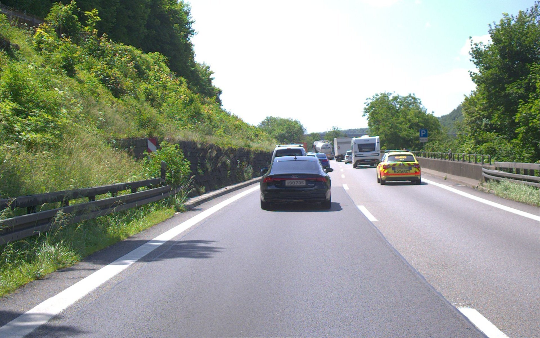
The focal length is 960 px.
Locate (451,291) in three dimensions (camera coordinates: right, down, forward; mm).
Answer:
(2021, 1370, 10604)

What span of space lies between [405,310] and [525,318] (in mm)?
1144

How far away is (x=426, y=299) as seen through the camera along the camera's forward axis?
32.7 feet

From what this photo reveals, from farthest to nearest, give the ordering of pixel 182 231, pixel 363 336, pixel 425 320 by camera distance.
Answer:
pixel 182 231 → pixel 425 320 → pixel 363 336

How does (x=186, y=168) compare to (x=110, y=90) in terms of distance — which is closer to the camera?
(x=186, y=168)

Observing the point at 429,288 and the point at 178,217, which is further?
the point at 178,217

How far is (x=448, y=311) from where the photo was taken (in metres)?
9.25

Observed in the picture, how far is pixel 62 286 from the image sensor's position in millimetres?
10885

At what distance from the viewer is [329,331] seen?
8232 mm

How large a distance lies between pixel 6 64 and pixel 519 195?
15817mm

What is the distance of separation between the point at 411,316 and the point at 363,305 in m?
0.76

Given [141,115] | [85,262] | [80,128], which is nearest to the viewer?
[85,262]

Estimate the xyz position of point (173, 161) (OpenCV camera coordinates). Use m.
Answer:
(-2.47, -0.10, 25.15)

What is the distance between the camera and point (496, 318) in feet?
29.4

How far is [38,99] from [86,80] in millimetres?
9572

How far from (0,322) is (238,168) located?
34.3 m

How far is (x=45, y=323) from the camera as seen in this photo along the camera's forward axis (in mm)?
8656

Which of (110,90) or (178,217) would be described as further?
(110,90)

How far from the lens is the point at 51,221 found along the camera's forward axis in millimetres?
14080

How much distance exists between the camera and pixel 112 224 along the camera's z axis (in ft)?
57.1

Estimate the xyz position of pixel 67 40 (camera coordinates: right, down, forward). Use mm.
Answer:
(-7980, -4958, 38384)

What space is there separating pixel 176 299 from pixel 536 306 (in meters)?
3.64

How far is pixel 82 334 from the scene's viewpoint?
811cm
